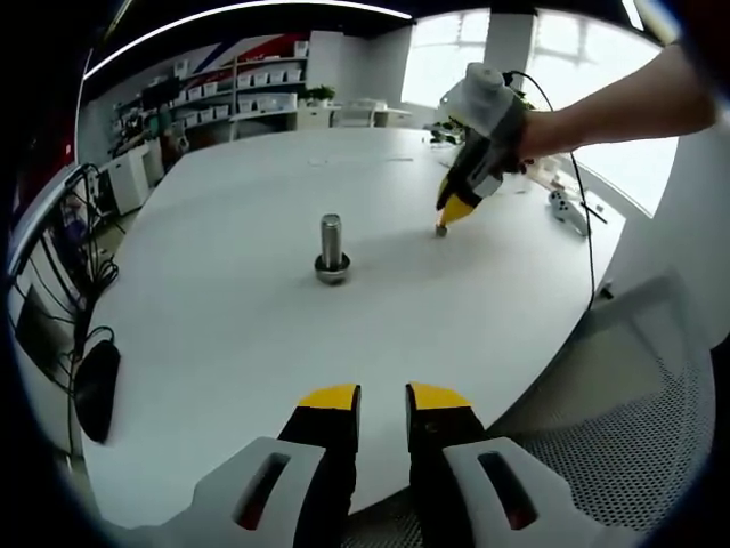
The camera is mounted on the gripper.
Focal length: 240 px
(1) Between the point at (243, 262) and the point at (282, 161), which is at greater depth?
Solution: the point at (282, 161)
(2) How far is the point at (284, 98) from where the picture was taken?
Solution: 92.9 in
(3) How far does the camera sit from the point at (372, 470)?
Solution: 4.9 in
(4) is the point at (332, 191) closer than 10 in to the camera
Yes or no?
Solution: no
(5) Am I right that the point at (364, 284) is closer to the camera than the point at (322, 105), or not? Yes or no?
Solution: yes
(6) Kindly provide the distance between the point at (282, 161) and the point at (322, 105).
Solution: 118.7 in
